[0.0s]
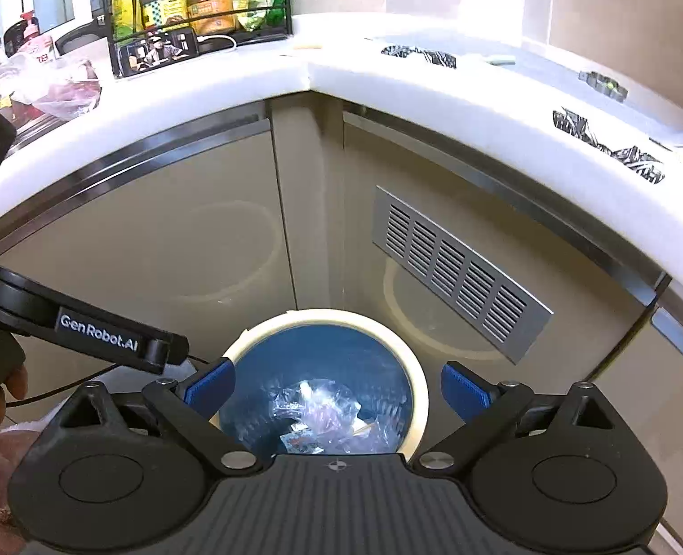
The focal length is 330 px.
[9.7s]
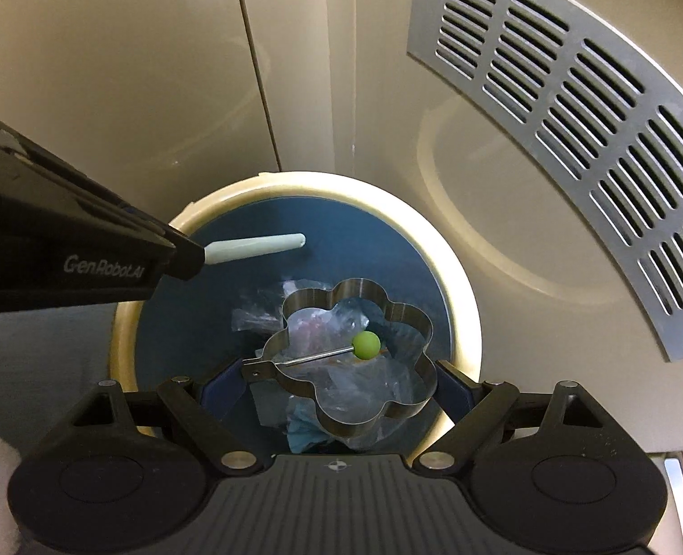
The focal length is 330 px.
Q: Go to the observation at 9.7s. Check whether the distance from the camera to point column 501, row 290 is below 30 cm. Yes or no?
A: Yes.
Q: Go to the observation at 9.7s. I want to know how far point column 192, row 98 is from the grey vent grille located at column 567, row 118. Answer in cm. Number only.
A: 23.4
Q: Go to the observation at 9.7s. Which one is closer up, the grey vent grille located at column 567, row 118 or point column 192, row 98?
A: grey vent grille located at column 567, row 118
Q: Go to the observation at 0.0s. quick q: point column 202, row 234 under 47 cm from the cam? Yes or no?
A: Yes.
